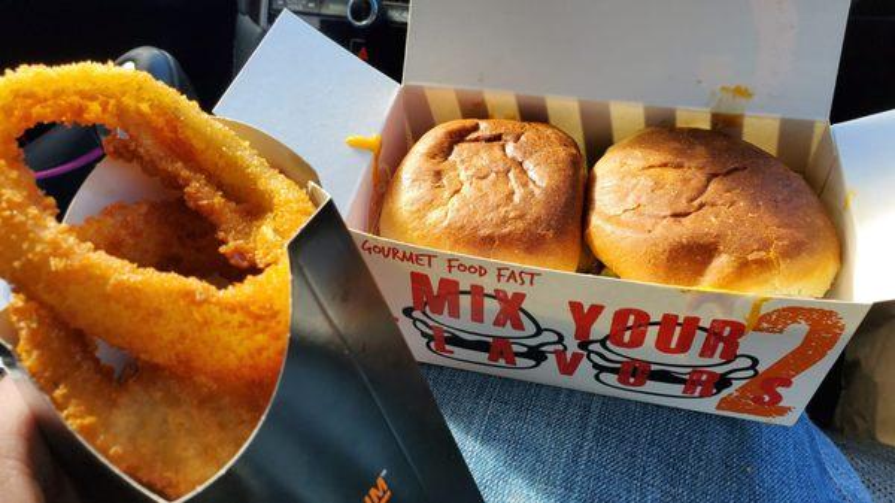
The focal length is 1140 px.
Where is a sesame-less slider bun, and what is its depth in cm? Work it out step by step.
Position in the image: (709, 215)
Opposite edges: (589, 182), (837, 251)
Span in the image = √((837 − 589)² + (251 − 182)²) = 257 px
Actual span ≈ 8.3 cm
Depth = focal length × actual span ÷ span in the image = 1140 × 8.3 ÷ 257 = 36.8 cm
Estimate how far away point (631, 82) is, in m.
0.399
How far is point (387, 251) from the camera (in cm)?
34.4
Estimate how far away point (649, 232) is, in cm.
36.4
